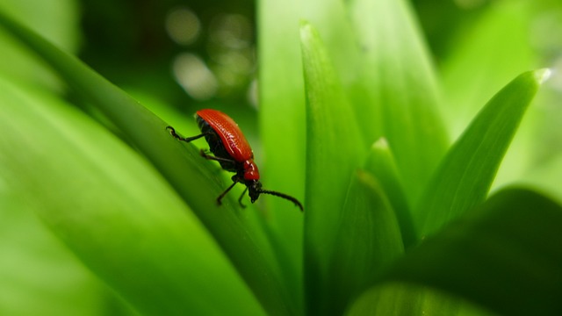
Taking depth into account, the red beetle at <231, 153> and the broad green leaf at <475, 156> are 21mm apart.
